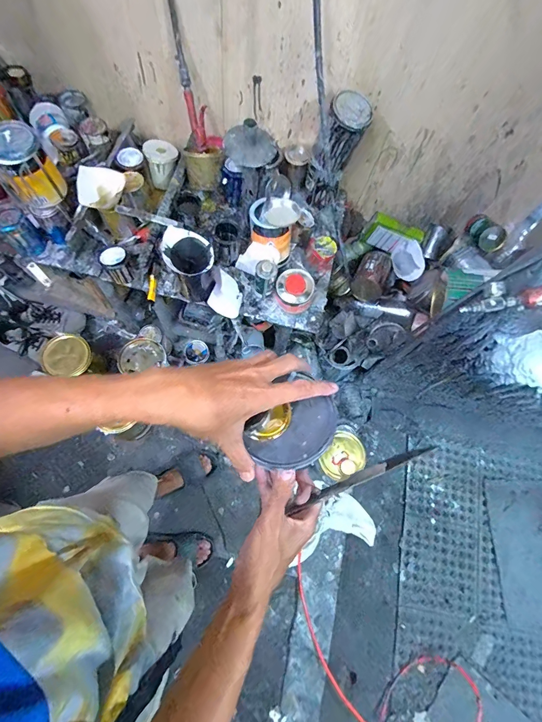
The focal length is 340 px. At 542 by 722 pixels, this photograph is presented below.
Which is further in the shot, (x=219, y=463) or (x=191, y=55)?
(x=219, y=463)

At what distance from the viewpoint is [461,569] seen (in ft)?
4.014

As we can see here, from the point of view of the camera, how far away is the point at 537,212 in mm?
928

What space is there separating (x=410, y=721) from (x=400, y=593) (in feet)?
1.109

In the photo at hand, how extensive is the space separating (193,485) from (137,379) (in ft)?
3.386

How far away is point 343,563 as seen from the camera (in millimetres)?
1201

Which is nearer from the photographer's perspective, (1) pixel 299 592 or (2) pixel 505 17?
(2) pixel 505 17

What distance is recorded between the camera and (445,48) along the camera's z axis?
710 millimetres

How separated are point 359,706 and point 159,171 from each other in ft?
5.643

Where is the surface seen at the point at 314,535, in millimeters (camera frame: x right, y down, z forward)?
(156, 620, 1200)

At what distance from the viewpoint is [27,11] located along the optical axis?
2.699 feet

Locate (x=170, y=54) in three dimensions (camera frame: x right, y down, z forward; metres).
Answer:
(-0.249, -0.761, 0.837)

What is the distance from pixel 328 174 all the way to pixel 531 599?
1591mm

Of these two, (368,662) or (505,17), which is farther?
(368,662)

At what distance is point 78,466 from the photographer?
1.229 meters

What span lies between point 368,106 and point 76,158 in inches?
30.62

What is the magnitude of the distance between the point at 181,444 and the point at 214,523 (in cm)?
30.6

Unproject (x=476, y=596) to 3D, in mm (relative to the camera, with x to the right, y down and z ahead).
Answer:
(733, 843, 1204)

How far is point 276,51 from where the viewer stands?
76.7cm

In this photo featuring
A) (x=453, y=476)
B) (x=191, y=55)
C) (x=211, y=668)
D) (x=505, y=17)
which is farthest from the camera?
(x=453, y=476)

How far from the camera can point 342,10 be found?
69.4cm

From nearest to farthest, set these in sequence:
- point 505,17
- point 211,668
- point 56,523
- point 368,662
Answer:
point 211,668 → point 56,523 → point 505,17 → point 368,662

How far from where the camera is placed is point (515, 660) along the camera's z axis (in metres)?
1.150
